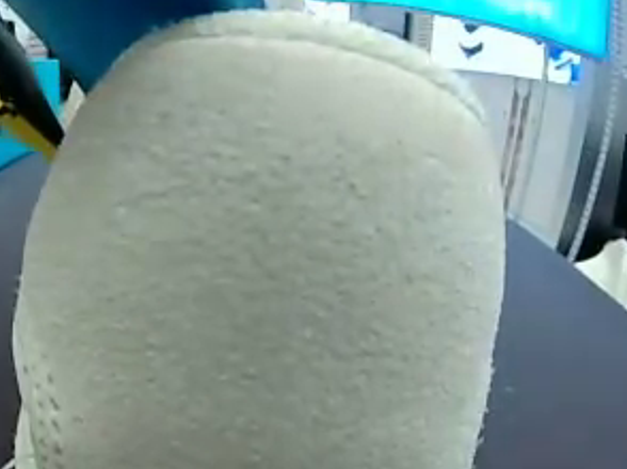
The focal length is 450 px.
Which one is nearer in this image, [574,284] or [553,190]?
[574,284]

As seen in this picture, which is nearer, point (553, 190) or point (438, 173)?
point (438, 173)

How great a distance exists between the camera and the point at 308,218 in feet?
0.150

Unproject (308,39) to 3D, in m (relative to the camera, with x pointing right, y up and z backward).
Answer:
(0.000, 0.023, -0.050)

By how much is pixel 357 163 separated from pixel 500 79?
13.935 ft

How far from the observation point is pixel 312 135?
47 millimetres

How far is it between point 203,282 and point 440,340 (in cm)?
2.8

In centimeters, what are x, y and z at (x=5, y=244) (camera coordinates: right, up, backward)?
(-21.0, 0.1, -26.0)

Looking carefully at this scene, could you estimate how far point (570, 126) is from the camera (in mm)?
1773

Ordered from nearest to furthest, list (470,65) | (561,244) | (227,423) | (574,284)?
(227,423), (574,284), (561,244), (470,65)

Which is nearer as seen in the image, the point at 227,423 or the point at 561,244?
the point at 227,423

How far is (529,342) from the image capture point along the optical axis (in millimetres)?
257

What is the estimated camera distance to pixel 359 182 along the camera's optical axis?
47 mm

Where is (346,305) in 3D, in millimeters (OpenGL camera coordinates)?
(3, -7, -46)

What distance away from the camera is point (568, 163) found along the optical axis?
1.788 meters

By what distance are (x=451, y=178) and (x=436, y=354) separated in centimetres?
2.0

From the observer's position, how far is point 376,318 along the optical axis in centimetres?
4.7

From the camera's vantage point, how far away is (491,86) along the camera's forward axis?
148.70 inches

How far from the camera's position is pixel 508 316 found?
0.933 ft

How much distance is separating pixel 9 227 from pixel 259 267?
1.092 ft

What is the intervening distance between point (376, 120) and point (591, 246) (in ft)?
7.037

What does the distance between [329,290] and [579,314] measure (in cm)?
34.9

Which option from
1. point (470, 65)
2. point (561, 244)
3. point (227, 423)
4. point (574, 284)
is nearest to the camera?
point (227, 423)
